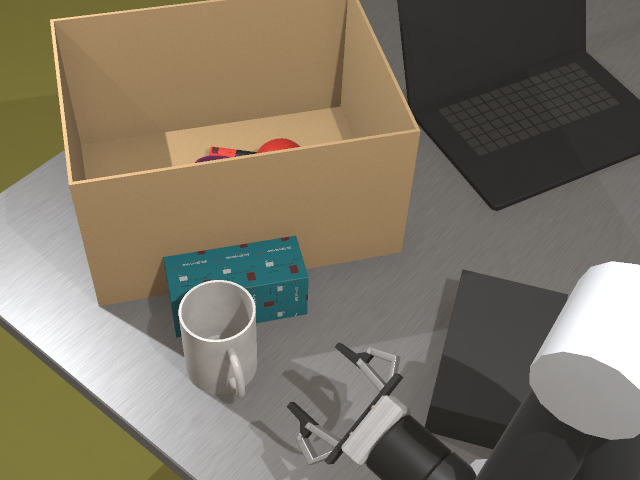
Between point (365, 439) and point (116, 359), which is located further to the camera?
point (116, 359)

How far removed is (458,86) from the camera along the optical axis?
4.703 feet

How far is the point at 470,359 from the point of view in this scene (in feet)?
3.498

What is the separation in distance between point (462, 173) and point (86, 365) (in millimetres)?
587

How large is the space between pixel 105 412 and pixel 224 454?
0.525 ft

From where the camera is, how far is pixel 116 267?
1123mm

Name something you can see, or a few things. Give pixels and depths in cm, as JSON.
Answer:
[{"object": "box", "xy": [248, 269], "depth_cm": 111.9}, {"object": "laptop", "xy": [514, 94], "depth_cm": 144.2}]

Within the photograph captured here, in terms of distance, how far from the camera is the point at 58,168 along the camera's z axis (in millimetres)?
1324

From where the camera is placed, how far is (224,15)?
4.089 ft

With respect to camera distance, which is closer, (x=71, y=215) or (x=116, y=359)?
(x=116, y=359)

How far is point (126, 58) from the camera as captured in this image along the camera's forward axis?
125.9 cm

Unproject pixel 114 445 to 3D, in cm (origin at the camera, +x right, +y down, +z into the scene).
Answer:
(-42.5, 42.5, 192.0)

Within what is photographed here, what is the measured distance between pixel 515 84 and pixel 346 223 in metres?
0.455

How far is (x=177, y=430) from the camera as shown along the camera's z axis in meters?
1.061

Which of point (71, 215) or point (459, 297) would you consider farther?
point (71, 215)

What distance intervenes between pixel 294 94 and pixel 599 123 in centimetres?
46.3

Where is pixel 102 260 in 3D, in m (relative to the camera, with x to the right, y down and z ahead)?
(-0.259, 0.024, 1.107)

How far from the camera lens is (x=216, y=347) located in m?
1.018
